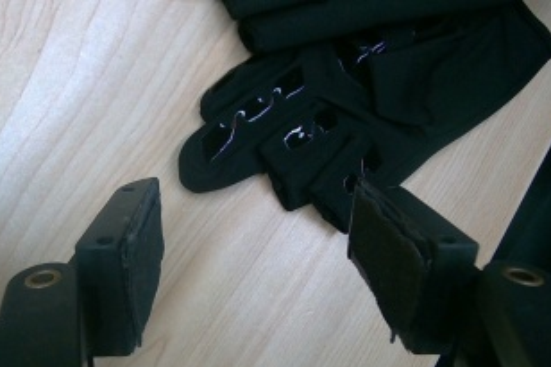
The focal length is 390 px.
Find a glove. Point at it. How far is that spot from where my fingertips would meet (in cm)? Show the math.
Where the fingertips would meet: at (248, 198), depth ≈ 10.8 cm
Glove: at (331, 111), depth ≈ 18.9 cm
Forward = object depth - fingertip depth = 18.9 - 10.8 = 8.1 cm
Right of the fingertips ≈ 4.4 cm
Down from the fingertips ≈ -4.6 cm
Distance = √(forward² + right² + down²) = √(8.1² + 4.4² + (-4.6)²) = 10.3 cm
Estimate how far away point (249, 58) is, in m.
0.192
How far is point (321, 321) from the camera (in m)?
0.191
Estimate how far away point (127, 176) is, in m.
0.182
